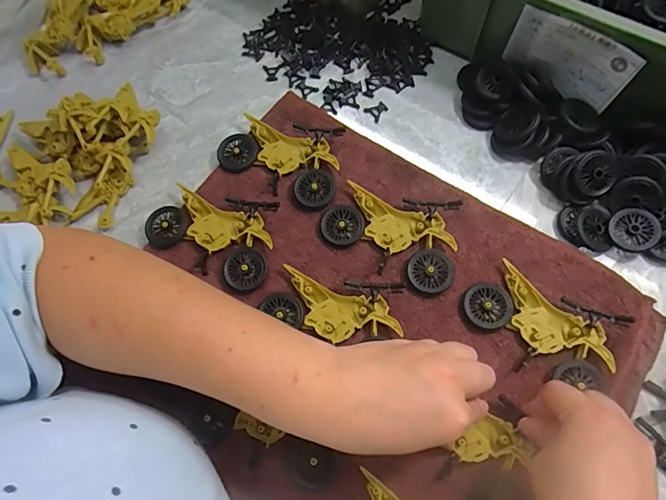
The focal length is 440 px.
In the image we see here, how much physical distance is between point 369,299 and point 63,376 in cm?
22.0

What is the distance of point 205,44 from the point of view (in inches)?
18.88

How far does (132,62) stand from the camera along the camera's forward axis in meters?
0.478

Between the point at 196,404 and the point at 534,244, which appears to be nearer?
the point at 196,404

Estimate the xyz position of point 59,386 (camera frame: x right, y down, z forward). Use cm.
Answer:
(-17.7, 8.9, 27.9)

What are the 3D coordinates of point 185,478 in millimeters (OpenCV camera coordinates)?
(-85, 132, 250)

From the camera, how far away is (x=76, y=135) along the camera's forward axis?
1.321ft

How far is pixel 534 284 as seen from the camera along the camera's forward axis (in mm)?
367

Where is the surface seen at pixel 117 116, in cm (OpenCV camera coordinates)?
(-20.2, -12.6, 40.8)

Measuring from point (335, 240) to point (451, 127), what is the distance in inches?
6.66

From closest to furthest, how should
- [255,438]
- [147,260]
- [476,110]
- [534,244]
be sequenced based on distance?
[147,260] → [255,438] → [534,244] → [476,110]

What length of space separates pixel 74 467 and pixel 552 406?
28.0 centimetres

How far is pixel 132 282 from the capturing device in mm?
255

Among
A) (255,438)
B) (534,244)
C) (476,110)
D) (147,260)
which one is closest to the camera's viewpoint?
(147,260)

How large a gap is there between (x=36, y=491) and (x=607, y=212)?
0.443 metres

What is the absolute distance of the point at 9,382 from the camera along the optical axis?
0.248 m

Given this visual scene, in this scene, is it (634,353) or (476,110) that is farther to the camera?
(476,110)

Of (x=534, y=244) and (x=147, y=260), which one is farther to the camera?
(x=534, y=244)

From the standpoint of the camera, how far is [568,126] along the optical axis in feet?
1.298

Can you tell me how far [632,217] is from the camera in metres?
0.372

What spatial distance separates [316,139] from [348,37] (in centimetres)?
14.0

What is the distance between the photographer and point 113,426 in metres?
0.249

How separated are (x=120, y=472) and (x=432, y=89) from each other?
1.376 ft
